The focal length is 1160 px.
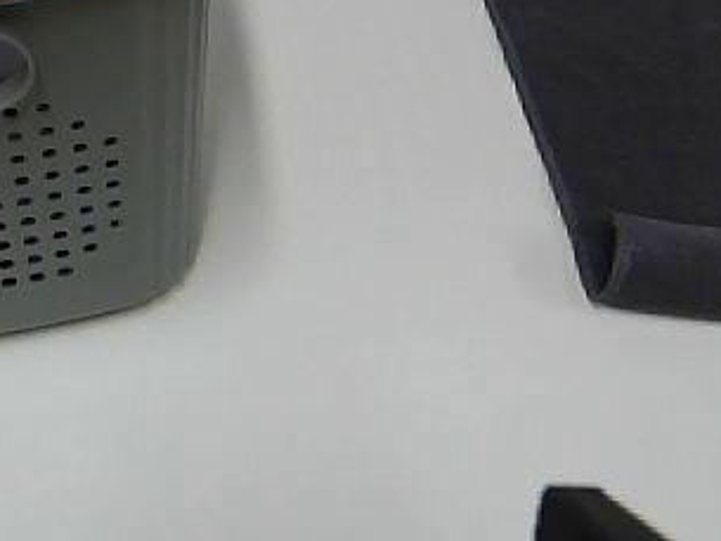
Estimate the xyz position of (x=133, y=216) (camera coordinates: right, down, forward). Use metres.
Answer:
(-0.082, -0.020, 0.415)

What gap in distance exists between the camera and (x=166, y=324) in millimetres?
460

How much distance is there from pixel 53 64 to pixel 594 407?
240 mm

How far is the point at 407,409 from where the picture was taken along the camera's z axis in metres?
0.45

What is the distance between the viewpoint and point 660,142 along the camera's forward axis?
0.56m

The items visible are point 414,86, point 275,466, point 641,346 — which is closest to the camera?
point 275,466

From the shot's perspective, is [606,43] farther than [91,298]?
Yes

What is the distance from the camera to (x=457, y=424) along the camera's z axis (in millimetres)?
444

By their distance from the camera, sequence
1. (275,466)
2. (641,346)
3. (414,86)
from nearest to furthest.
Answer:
(275,466) < (641,346) < (414,86)

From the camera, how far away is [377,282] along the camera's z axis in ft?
1.60

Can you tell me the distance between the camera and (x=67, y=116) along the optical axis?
1.198ft

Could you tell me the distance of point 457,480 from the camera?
0.43m

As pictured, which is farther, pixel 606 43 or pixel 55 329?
pixel 606 43

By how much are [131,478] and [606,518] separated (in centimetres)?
32.3

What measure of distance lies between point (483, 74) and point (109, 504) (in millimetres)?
293

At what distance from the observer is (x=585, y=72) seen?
0.59m

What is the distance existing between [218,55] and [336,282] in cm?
15.7

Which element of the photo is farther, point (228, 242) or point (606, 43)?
point (606, 43)

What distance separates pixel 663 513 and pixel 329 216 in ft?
0.59

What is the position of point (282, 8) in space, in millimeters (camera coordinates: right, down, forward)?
(-41, -137, 606)

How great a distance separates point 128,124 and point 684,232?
23.5cm

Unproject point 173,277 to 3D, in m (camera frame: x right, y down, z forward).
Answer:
(-0.074, 0.003, 0.461)

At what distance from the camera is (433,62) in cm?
58.7
